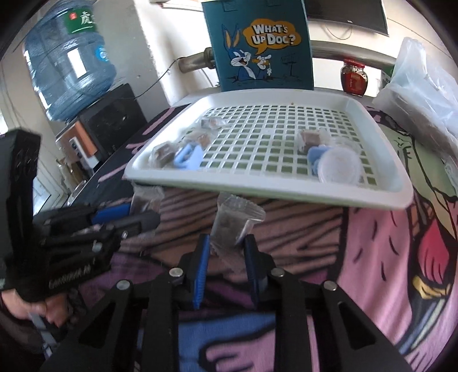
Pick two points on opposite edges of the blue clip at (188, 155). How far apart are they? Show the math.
Physical size ≈ 2.9 cm
Edge pixels: (178, 152), (202, 160)
Apparent size = √((202 - 178)² + (160 - 152)²) = 25 px
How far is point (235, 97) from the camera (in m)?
0.31
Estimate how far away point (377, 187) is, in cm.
12.7
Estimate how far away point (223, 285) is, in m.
0.12
